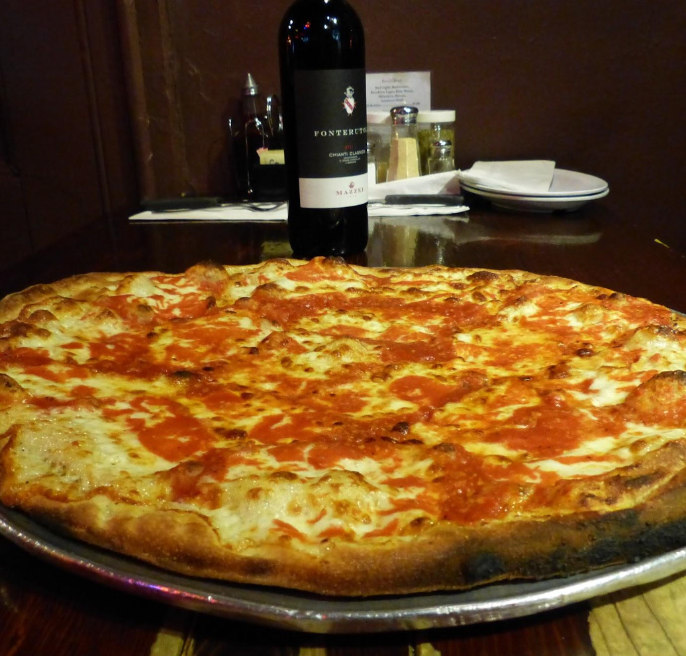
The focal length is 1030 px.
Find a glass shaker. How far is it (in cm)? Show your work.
Location: (403, 145)
Opposite edges: (402, 179), (404, 107)
Size in the image = √((404 - 402)² + (179 - 107)²) = 72 px
Actual size ≈ 10.3 cm
Depth = focal length × actual size / size in the image = 1030 × 10.3 / 72 = 147.3 cm
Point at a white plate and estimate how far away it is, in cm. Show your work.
Location: (536, 200)
Opposite edges: (463, 188), (606, 195)
Size in the image = √((606 - 463)² + (195 - 188)²) = 143 px
Actual size ≈ 18.8 cm
Depth = focal length × actual size / size in the image = 1030 × 18.8 / 143 = 135.4 cm
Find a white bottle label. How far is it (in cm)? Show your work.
Location: (334, 192)
Opposite edges: (300, 193), (368, 190)
Size in the image = √((368 - 300)² + (193 - 190)²) = 68 px
Actual size ≈ 7.2 cm
Depth = focal length × actual size / size in the image = 1030 × 7.2 / 68 = 109.1 cm
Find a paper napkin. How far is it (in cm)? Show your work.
Location: (511, 175)
Opposite edges: (457, 175), (552, 175)
Size in the image = 552 - 457 = 95 px
Actual size ≈ 13.0 cm
Depth = focal length × actual size / size in the image = 1030 × 13.0 / 95 = 140.9 cm
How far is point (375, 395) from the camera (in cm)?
84.8
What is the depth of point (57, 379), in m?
0.85
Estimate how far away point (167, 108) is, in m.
1.61
